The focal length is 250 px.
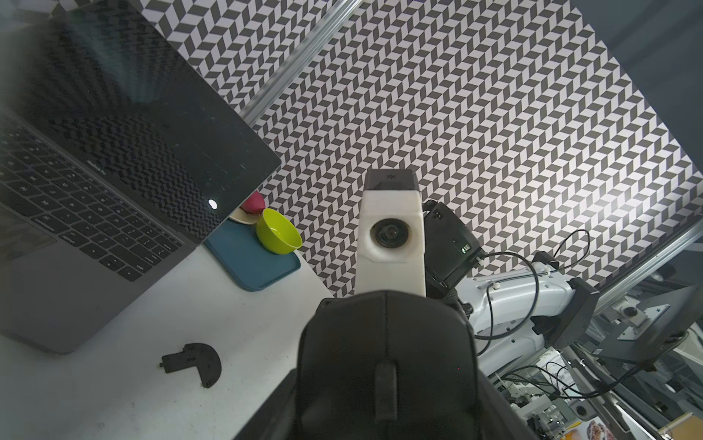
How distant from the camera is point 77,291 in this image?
9.50 inches

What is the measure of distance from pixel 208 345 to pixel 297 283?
0.934ft

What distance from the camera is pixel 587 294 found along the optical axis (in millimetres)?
357

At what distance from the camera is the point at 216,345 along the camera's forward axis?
334 millimetres

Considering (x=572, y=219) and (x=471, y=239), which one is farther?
(x=572, y=219)

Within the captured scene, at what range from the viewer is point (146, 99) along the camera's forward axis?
13.84 inches

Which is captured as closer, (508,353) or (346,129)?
(508,353)

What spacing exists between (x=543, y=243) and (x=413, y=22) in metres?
0.682

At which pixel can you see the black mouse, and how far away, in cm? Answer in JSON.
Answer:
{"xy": [386, 343], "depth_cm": 7.5}

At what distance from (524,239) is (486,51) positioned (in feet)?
1.625

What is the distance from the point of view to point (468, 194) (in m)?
0.711

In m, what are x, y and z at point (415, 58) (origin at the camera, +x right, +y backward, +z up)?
(0.156, -0.685, 0.436)

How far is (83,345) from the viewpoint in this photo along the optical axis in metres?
0.232

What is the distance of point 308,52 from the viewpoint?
2.299 feet

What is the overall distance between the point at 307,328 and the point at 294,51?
815 millimetres

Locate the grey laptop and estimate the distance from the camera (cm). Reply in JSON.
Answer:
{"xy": [75, 228], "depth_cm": 27.3}

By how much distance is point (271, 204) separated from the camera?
781 millimetres

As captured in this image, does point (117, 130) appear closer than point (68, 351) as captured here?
No

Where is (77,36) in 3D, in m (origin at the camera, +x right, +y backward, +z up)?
(-0.343, -0.298, 0.215)
